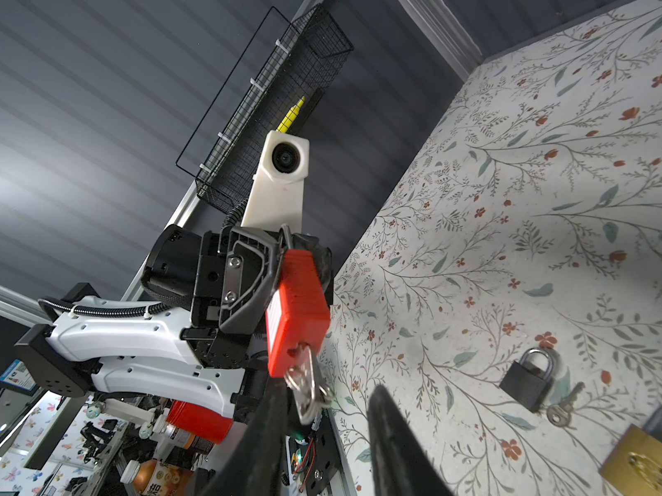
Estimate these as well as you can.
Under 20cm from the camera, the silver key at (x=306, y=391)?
yes

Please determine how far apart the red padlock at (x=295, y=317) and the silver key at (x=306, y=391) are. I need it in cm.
That's roughly 2.7cm.

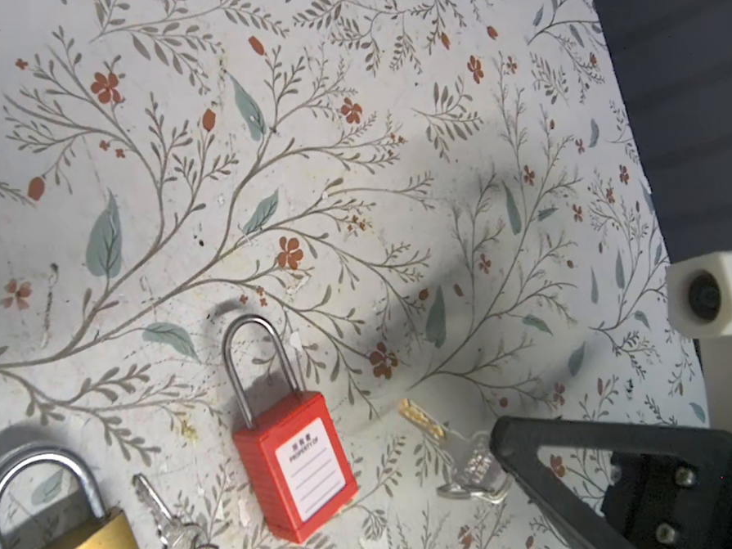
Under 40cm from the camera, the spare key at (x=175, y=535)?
yes

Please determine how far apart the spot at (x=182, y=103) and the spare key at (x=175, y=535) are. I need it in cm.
That's roughly 16.8cm.

